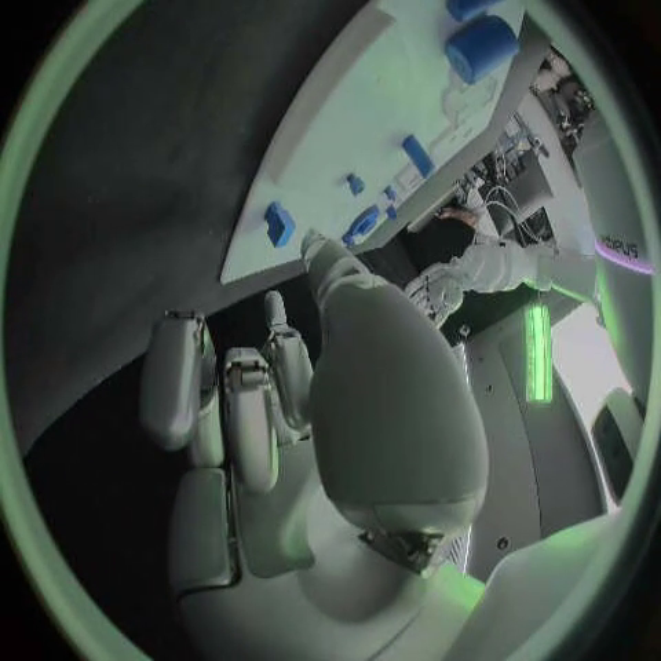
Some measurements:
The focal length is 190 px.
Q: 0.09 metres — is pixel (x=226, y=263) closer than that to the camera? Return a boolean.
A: False
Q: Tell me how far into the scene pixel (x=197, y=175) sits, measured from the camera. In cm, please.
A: 8 centimetres.
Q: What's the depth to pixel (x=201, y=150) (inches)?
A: 3 inches.
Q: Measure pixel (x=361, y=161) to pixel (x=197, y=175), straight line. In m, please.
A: 0.13 metres.
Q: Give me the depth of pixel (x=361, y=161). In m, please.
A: 0.14 metres.
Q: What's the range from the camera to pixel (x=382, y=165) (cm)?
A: 16 centimetres.
